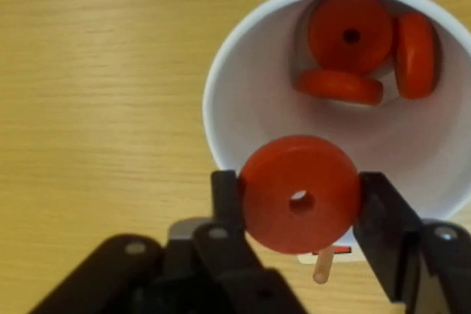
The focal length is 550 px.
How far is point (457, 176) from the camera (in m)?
0.179
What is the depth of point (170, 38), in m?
0.297
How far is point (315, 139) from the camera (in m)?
0.164
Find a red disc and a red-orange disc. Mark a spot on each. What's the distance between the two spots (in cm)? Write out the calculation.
Red disc: pixel (326, 84), depth ≈ 23.2 cm
Red-orange disc: pixel (299, 172), depth ≈ 16.2 cm
Gap in the image plane ≈ 4.0 cm
Depth gap = 23.2 - 16.2 = 7.0 cm
Total distance = √(gap in the image plane² + depth gap²) = √(4.0² + 7.0²) = 8.1 cm
